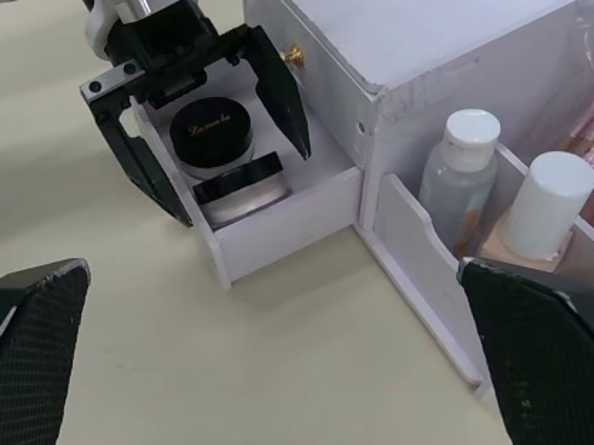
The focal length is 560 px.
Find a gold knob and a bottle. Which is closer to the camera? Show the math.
Gold knob: at (291, 57), depth ≈ 31.9 cm
Bottle: at (459, 177), depth ≈ 26.1 cm
Compare the depths: 26.1 < 31.9
Closer: bottle
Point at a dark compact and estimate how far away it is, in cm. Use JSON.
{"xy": [252, 186], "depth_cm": 31.5}
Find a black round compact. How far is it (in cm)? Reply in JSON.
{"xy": [212, 129], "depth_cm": 35.3}
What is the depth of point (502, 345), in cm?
8.9
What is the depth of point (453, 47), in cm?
26.1
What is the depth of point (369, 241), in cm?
33.5
